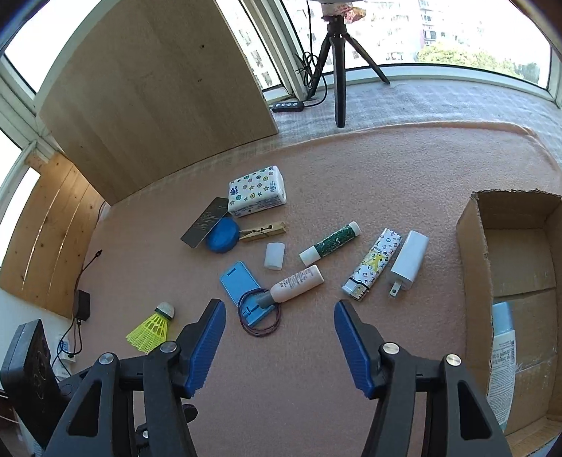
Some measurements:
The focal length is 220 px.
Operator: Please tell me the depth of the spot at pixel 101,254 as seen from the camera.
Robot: Approx. 0.447m.
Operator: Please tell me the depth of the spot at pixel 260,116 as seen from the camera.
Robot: Approx. 0.361m.
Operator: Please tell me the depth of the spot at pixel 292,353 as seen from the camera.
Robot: Approx. 0.202m.
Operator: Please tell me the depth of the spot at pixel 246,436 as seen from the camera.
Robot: Approx. 0.165m.
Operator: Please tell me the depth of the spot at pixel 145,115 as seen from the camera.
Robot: Approx. 0.347m.
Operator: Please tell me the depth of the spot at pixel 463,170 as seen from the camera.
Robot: Approx. 0.224m.
